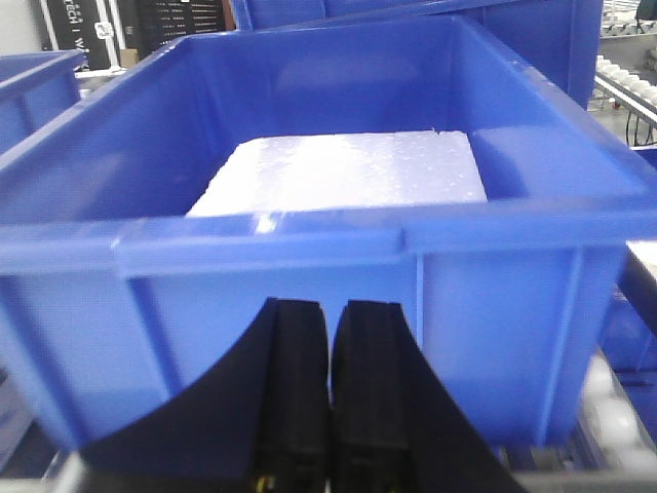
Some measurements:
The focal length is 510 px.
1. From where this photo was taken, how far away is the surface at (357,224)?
about 0.206 meters
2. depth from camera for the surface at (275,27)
about 0.659 meters
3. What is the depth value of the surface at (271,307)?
about 0.116 meters
